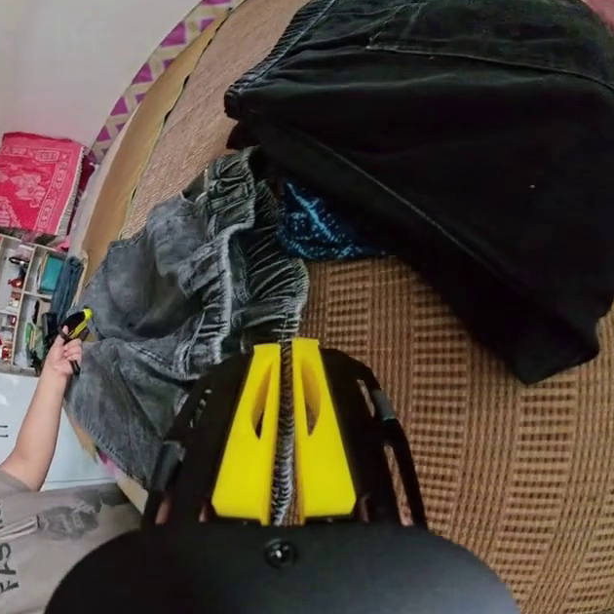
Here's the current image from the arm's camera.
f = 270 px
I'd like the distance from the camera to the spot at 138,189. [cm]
76.4 centimetres
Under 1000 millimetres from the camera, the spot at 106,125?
no
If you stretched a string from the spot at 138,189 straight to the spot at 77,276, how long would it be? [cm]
60.1 centimetres
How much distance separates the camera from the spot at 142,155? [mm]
890 millimetres
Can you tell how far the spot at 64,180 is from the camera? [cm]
209.9 centimetres
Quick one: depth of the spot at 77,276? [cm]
99.9 centimetres
